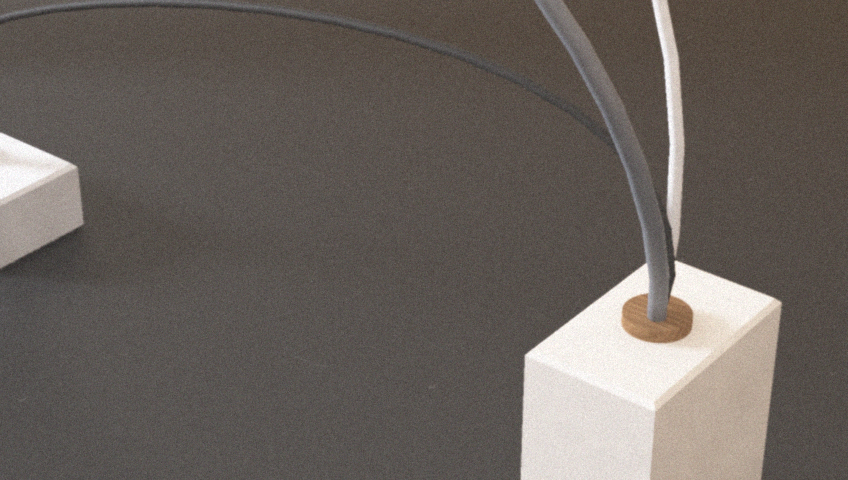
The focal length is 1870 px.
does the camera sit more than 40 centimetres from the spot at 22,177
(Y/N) Y
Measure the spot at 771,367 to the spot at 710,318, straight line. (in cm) Looks like 4.1 centimetres.
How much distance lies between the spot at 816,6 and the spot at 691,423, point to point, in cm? Looks like 55.4 centimetres.
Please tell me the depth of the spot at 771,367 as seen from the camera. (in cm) It's about 69.1 centimetres away.
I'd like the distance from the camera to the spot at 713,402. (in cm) About 65.8 centimetres.
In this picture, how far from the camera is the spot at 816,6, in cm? Maybe 114.2 centimetres.
